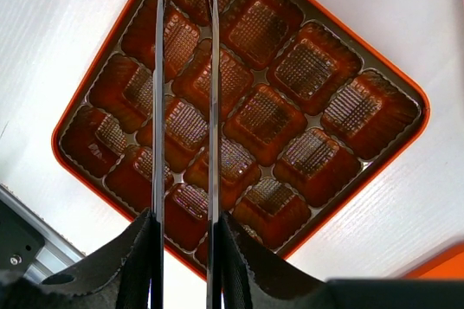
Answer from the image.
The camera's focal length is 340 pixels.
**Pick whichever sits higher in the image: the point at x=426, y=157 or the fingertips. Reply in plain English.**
In the image, the point at x=426, y=157 appears higher than the fingertips.

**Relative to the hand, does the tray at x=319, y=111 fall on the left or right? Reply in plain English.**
Relative to the gripper, the tray at x=319, y=111 is on the right.

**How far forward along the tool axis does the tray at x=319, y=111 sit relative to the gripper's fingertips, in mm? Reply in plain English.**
Looking down the gripper's axis, the fingertips are behind the tray at x=319, y=111 by 103 millimetres.

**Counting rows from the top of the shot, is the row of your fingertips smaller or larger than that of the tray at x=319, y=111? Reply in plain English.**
The row number is larger for the fingertips.

